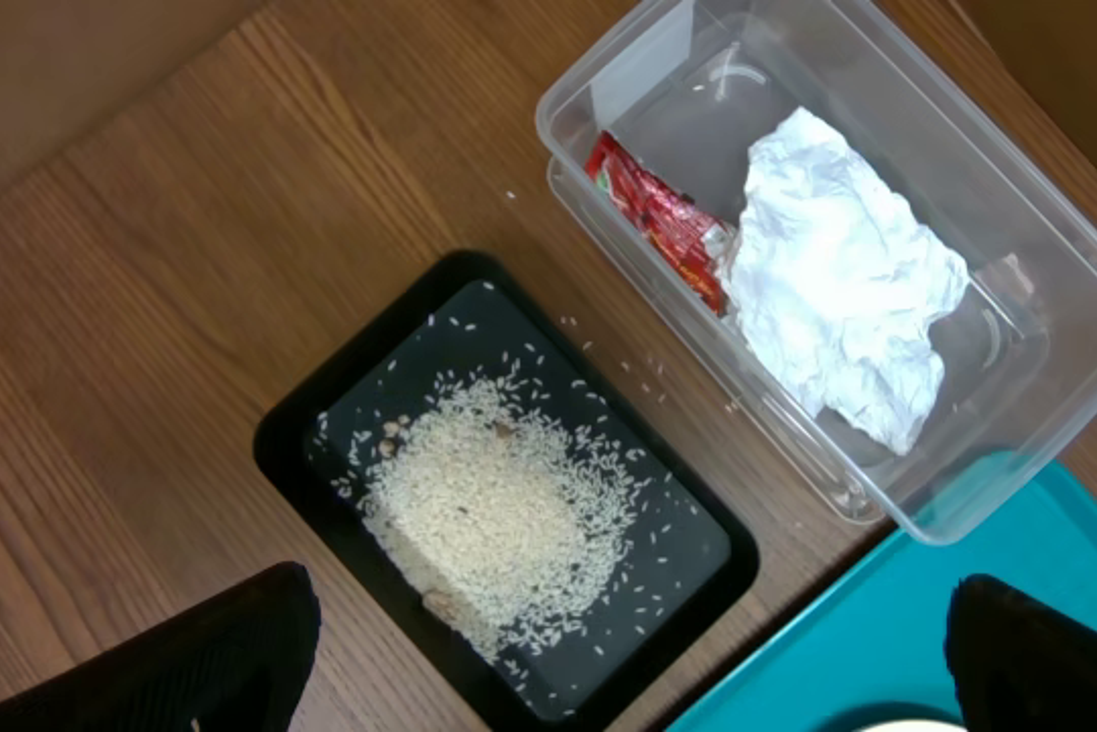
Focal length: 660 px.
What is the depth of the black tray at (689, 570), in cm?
42.0
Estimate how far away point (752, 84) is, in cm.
45.5
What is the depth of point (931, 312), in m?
0.430
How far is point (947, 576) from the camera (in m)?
0.430
